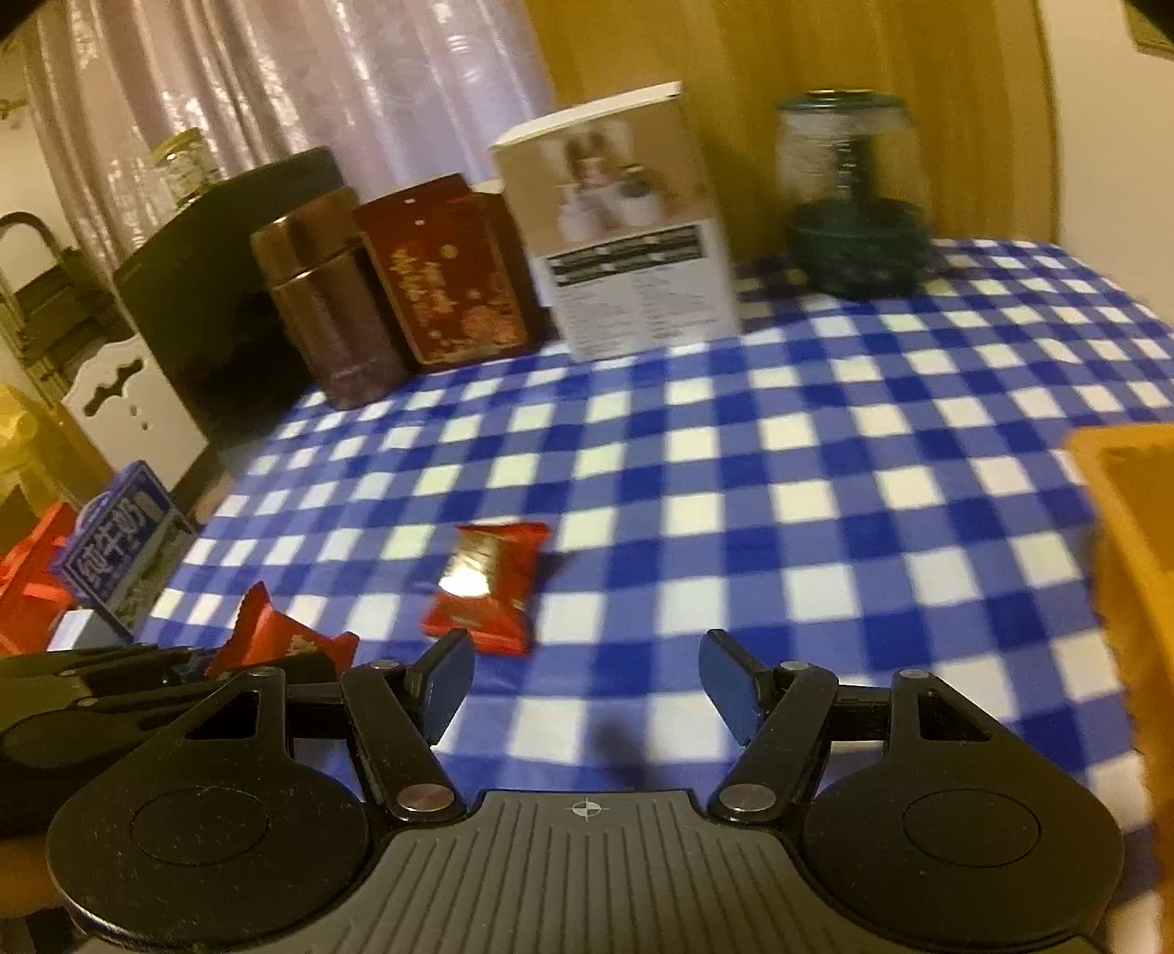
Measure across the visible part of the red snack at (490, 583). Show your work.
Real span ~ 4.1 cm
Edges: (443, 575), (531, 591)
Span in pixels = sqrt((531 - 443)**2 + (591 - 575)**2) = 89 px
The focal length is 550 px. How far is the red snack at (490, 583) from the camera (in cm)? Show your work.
Depth = focal length * real span / span in pixels = 550 * 4.1 / 89 = 25.3 cm
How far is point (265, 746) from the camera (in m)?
0.061
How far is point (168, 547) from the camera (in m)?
0.680
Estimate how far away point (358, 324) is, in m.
0.435
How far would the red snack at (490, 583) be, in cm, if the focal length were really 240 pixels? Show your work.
Depth = focal length * real span / span in pixels = 240 * 4.1 / 89 = 11.1 cm
